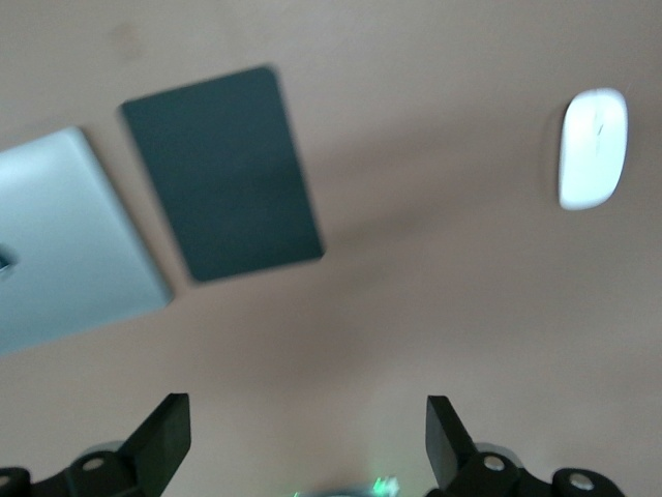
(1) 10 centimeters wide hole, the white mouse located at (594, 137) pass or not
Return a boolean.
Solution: True
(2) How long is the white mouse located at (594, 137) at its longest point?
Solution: Probably 12.2 centimeters.
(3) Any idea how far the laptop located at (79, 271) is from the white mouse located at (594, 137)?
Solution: It's about 56.8 centimeters.
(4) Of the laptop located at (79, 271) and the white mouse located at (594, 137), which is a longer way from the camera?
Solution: The laptop is the farther one.
